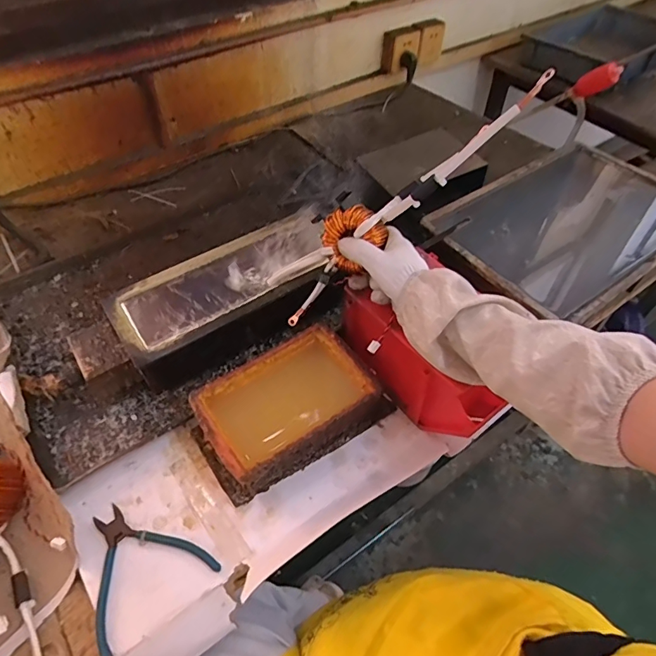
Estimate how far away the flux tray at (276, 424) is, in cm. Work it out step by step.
Edges: (210, 467), (369, 372)
True size ≈ 23.1 cm
Size in pixels = sqrt((369 - 210)^2 + (467 - 372)^2) = 185 px
Focal length ≈ 460 px
Depth = focal length * true size / size in pixels = 460 * 23.1 / 185 = 57.4 cm
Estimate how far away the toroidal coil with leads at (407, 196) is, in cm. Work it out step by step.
Edges: (289, 324), (549, 68)
True size ≈ 42.8 cm
Size in pixels = sqrt((549 - 289)^2 + (324 - 68)^2) = 365 px
Depth = focal length * true size / size in pixels = 460 * 42.8 / 365 = 53.9 cm
